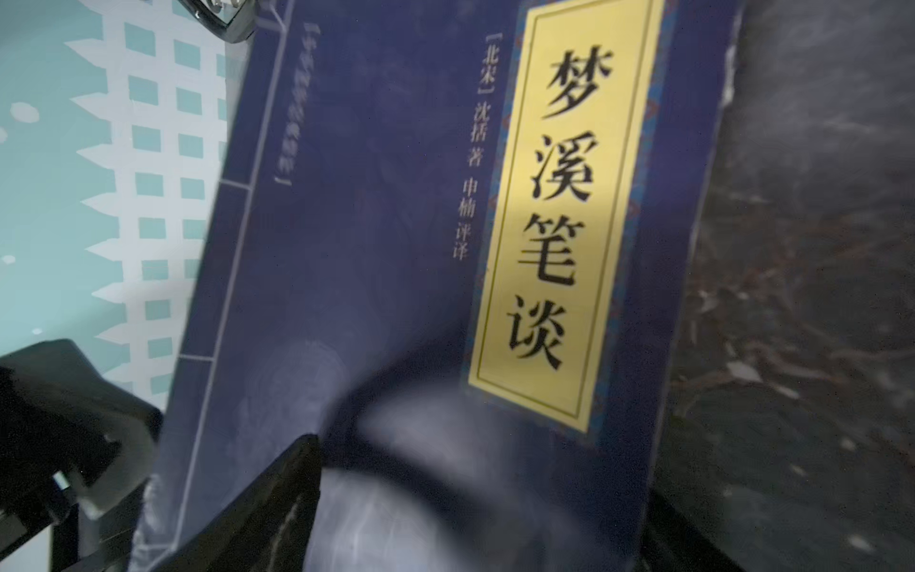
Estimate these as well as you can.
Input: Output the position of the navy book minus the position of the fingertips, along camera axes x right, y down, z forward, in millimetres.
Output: (-4, -44, -9)
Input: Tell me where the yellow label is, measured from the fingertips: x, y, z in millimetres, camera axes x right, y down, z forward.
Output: (30, -95, -23)
